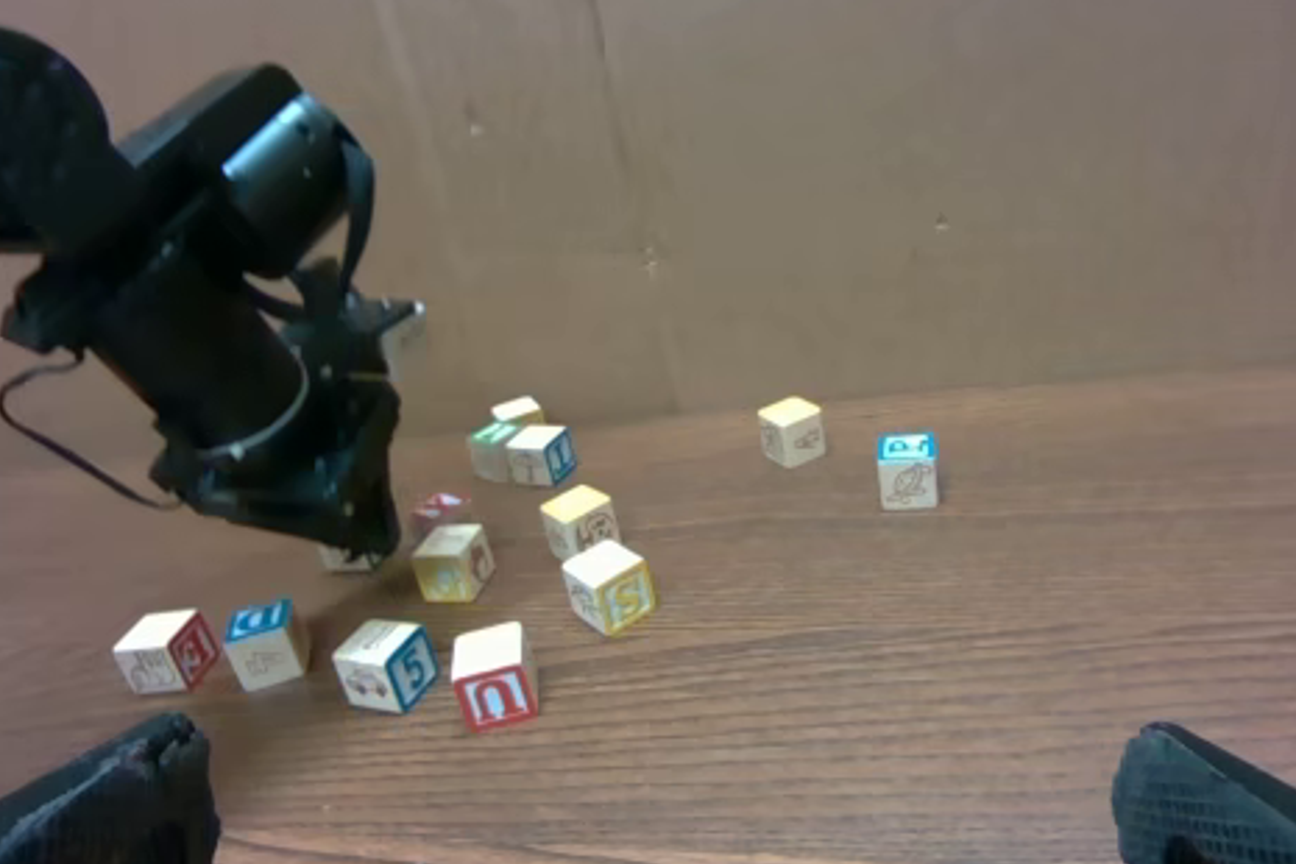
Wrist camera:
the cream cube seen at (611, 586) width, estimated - 4.3 cm
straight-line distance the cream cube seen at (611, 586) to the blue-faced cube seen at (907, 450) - 17.3 cm
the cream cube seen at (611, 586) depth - 42.5 cm
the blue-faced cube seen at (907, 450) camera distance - 48.0 cm
